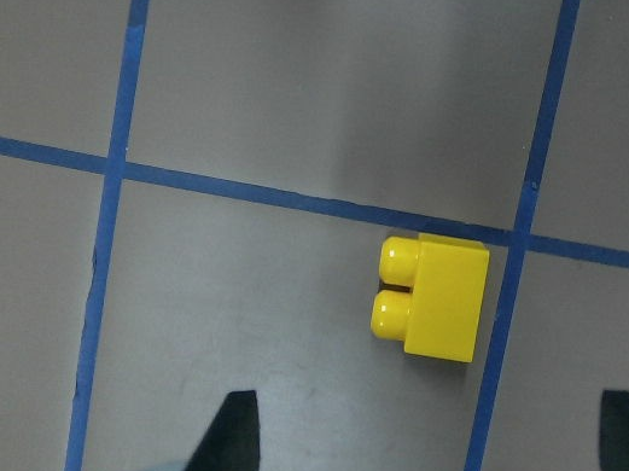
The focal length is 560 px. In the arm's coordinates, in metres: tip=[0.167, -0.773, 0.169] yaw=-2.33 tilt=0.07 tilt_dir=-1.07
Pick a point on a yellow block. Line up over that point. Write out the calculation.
Yellow block: at (437, 300)
Spot straight below the gripper: (409, 293)
Offset right in the image ≈ 0.015 m
Offset up in the image ≈ -0.003 m
Image right, in the arm's axes = (cos(yaw), sin(yaw)) = (cos(-2.33), sin(-2.33)) = (-0.688, -0.725)
Image up, in the arm's axes = (-sin(yaw), cos(yaw)) = (0.725, -0.688)
Move = offset right × image right + offset up × image up = 0.015 × (-0.688, -0.725) + (-0.003) × (0.725, -0.688) = (-0.012, -0.009) m
New position = tip + move = (0.167, -0.773) + (-0.012, -0.009) = (0.155, -0.782) m
Length of the move = √((-0.012)² + (-0.009)²) = 0.015 m
Lined up before the move (within 0.02 m)? 0.015 < 0.02, so yes
